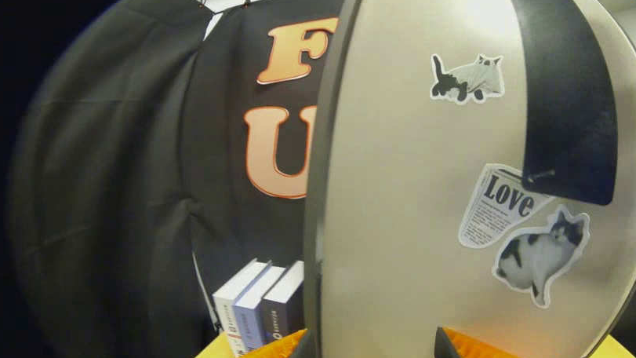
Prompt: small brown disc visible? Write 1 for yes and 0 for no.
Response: 0

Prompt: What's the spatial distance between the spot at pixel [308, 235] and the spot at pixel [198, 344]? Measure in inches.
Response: 34.5 in.

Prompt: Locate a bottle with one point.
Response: Bottle not found.

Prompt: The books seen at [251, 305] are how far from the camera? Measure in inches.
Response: 11.5 in.

